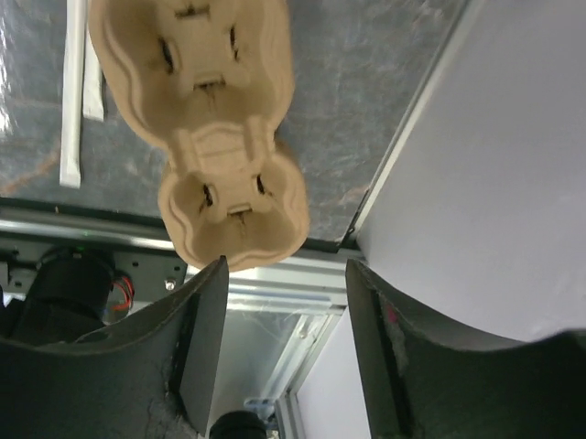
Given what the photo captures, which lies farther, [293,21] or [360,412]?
[360,412]

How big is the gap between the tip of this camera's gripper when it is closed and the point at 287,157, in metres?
0.117

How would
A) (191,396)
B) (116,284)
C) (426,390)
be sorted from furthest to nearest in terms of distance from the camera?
(116,284) → (191,396) → (426,390)

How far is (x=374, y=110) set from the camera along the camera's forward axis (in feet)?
1.048

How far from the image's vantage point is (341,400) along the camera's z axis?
1.541 ft

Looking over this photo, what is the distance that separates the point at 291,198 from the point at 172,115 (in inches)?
3.90

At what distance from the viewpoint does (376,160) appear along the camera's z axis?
13.85 inches

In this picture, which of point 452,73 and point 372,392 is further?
point 452,73

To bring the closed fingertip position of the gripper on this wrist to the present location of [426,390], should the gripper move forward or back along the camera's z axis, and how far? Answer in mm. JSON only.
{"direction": "back", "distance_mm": 84}

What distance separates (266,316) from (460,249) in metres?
0.248

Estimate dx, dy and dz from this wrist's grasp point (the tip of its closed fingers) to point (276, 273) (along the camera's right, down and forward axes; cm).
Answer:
(-1.5, 4.0, 26.3)

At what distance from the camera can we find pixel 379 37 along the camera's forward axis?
284mm

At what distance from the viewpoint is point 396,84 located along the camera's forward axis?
31.0 cm

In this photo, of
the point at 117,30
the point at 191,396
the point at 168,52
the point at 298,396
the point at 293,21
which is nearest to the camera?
the point at 191,396

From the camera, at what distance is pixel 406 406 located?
3.03 inches

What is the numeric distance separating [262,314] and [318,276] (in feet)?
0.283

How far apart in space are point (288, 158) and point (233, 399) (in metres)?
0.449

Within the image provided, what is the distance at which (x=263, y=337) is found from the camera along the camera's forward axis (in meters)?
0.475

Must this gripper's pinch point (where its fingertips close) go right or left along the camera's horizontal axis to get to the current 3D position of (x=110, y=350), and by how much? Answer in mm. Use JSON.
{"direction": "left", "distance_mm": 30}

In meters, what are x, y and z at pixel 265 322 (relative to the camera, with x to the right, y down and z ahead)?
(-0.034, 0.131, 0.459)

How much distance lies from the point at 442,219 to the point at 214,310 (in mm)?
268

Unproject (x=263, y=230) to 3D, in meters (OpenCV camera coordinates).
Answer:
(-0.023, 0.008, 0.300)

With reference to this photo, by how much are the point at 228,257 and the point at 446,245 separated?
194mm

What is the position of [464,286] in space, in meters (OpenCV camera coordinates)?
(0.145, 0.056, 0.299)

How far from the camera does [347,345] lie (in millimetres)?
464

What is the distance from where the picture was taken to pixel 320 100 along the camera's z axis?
0.998 ft

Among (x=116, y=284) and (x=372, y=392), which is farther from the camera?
(x=116, y=284)
